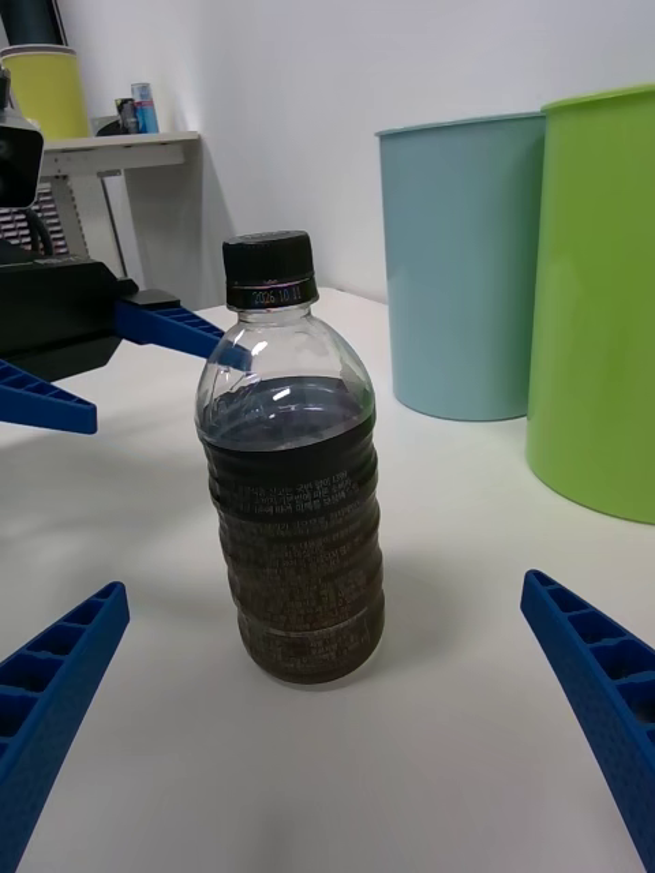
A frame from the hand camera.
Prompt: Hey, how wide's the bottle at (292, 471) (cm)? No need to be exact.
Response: 6

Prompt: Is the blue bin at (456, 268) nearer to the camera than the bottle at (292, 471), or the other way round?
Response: bottle

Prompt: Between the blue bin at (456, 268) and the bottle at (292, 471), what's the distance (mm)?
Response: 270

